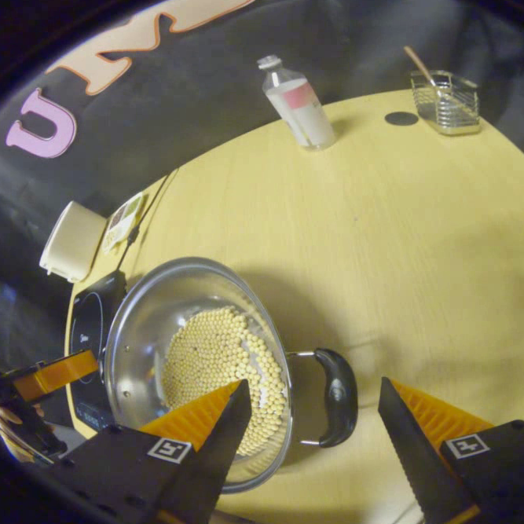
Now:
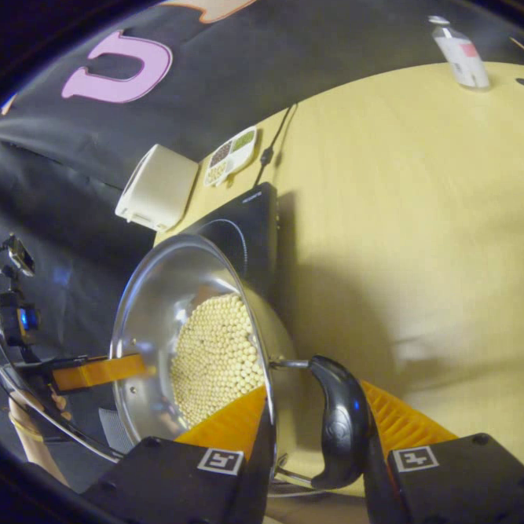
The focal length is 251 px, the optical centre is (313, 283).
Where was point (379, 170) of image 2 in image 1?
hidden
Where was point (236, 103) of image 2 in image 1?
[127, 170]
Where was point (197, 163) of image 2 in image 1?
[105, 218]
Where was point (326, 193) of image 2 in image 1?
hidden
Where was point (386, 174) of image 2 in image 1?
hidden
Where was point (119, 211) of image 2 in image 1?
[42, 263]
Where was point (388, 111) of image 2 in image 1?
[221, 189]
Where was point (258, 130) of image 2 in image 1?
[144, 196]
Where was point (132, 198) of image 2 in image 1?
[51, 252]
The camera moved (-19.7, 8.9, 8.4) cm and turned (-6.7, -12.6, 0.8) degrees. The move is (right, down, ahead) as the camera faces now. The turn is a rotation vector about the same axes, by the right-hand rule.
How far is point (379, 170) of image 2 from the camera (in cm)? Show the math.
In image 1: hidden, so can't triangulate
Depth by eye ≈ 28.7 cm
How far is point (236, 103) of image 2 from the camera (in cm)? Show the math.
In image 1: (127, 170)
Lens distortion: too large to triangulate
Depth by eye ≈ 40.7 cm
